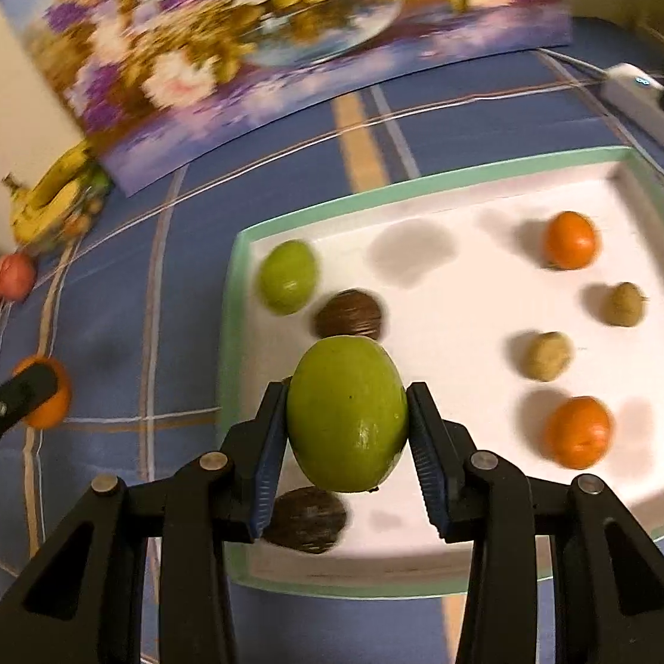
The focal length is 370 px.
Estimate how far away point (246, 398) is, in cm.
21.5
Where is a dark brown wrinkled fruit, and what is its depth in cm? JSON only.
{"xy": [307, 518], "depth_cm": 15.2}
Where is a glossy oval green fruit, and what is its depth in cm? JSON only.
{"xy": [347, 414], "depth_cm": 9.6}
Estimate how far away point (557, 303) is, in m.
0.19
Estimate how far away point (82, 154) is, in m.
0.35
